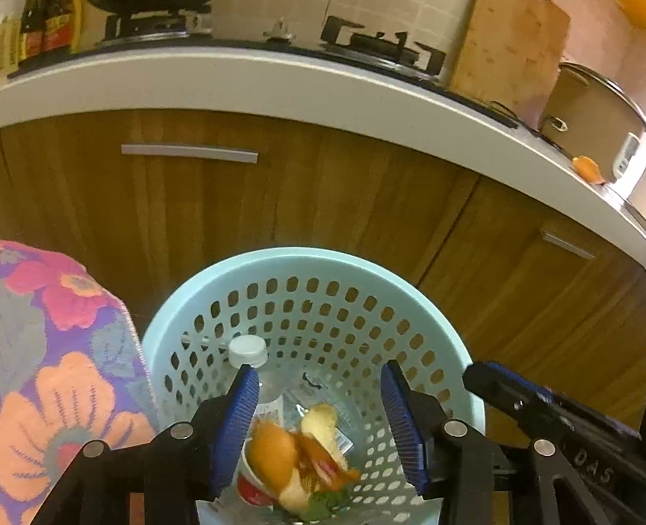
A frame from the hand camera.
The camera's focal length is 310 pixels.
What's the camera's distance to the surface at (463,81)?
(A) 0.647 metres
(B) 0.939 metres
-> (A) 0.647 metres
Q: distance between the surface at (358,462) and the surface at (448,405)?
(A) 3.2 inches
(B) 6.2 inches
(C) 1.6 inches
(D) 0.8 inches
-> (B) 6.2 inches
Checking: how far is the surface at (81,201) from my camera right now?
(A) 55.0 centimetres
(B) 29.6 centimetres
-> (B) 29.6 centimetres
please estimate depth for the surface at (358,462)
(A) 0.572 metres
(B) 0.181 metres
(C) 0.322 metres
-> (C) 0.322 metres
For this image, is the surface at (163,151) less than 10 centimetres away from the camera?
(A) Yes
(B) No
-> (B) No
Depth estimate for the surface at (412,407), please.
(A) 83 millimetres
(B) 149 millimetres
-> (A) 83 millimetres
